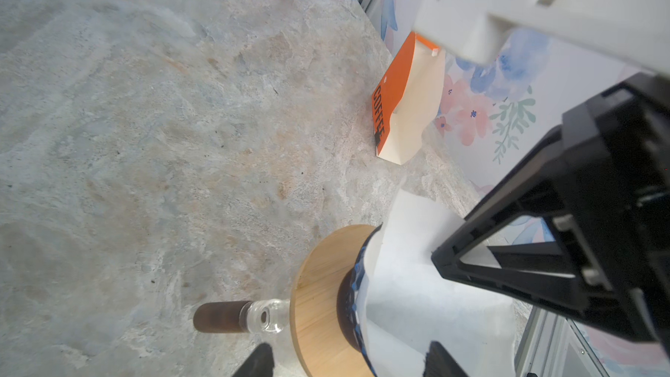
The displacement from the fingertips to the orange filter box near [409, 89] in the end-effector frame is 87 mm right, 74 mm up and 322 mm forward.
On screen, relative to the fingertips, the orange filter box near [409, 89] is higher.
